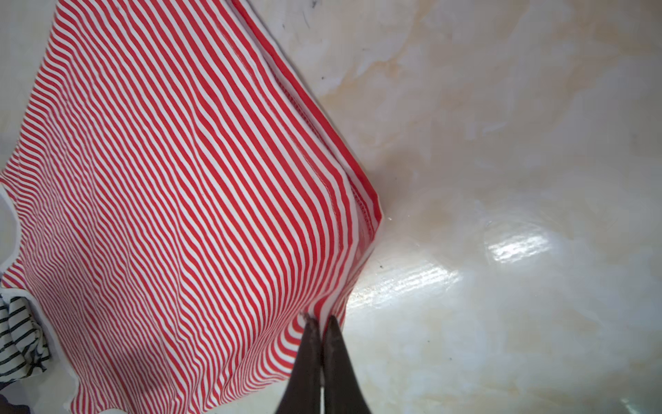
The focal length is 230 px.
Operator: How far back from the spot at [450, 53] is the spot at [217, 163] along the optical axis? Report lengths in mm. Digits only.
Robot: 64
Operator: What's the distance from my viewpoint to the spot at [389, 145]? Report lengths in mm. Digits only.
Robot: 138
Operator: I'd like to know the distance between the spot at [576, 276] and the spot at [450, 53]. Report lengths in mm. Digits only.
Robot: 122
Operator: Let me check the distance from the spot at [293, 133] to the spot at [482, 93]. Report lengths in mm. Digits only.
Robot: 108
Operator: How far is the spot at [217, 163] to the spot at [50, 256]? Report lengths in mm. Digits only.
Robot: 337
Operator: whats closer to the camera the spot at [50, 256] or the spot at [293, 133]
Robot: spot at [293, 133]
